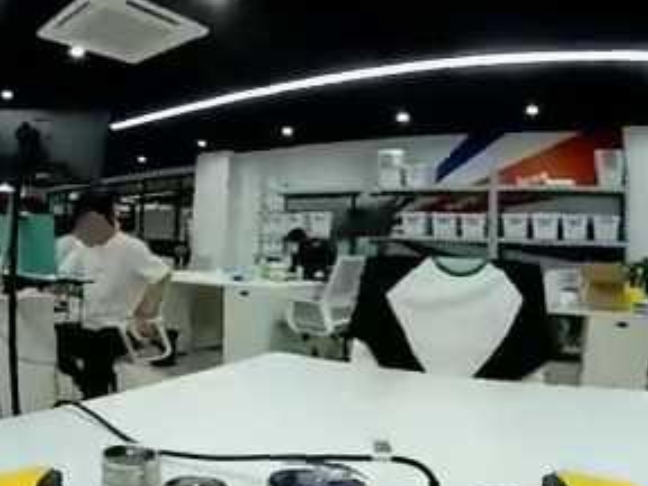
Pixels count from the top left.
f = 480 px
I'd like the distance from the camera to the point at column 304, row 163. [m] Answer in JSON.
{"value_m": 5.81}

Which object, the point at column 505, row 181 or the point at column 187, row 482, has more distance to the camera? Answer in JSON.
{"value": "point at column 505, row 181"}

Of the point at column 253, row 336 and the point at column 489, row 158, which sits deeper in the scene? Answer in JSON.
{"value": "point at column 489, row 158"}

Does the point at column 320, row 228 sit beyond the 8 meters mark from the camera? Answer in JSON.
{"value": false}

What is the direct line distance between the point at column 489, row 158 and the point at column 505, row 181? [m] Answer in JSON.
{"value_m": 0.31}

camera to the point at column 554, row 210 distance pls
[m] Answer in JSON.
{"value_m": 4.48}

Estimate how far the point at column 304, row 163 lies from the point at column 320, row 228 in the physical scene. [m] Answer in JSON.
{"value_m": 0.90}

